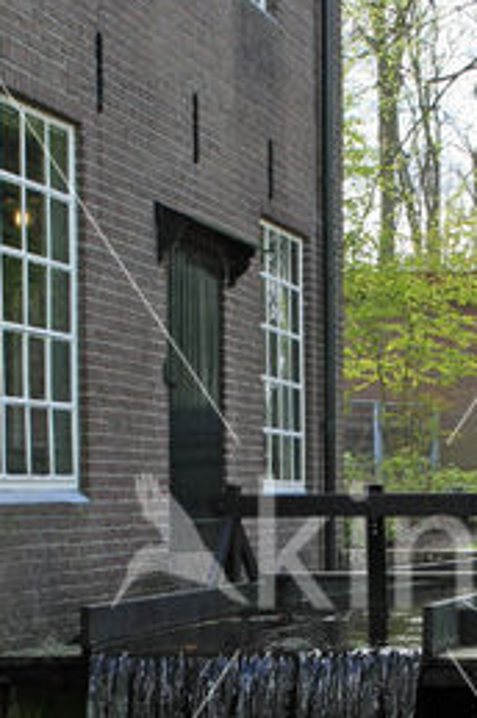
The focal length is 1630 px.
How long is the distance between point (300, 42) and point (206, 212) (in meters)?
2.69

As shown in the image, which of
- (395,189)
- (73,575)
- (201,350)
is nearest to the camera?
(73,575)

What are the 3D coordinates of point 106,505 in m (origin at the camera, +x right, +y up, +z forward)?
(-0.67, -0.75, 8.30)

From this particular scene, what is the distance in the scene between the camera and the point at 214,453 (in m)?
10.3

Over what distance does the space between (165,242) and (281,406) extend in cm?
291

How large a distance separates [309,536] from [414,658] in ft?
19.5

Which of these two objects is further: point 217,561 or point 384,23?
point 384,23

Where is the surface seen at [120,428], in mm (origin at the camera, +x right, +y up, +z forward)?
(-615, -365, 8572)

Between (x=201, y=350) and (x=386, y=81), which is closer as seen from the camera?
(x=201, y=350)

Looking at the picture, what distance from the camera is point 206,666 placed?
666 cm

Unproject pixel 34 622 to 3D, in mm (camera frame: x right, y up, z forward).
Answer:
(-928, -1196, 7381)

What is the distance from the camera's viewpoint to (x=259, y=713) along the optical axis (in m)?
6.58

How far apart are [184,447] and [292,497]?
1.85 metres

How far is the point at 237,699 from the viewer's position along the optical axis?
6.61m

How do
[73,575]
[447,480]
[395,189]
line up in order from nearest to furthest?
[73,575] → [447,480] → [395,189]

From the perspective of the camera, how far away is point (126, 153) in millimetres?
8855

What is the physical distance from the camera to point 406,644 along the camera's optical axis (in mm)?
7084

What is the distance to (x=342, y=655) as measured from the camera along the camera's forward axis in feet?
21.4

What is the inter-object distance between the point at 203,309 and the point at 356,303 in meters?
12.2

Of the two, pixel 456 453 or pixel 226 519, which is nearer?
pixel 226 519

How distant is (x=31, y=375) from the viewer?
7.78 metres

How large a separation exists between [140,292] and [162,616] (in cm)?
195

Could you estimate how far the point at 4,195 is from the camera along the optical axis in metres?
7.60
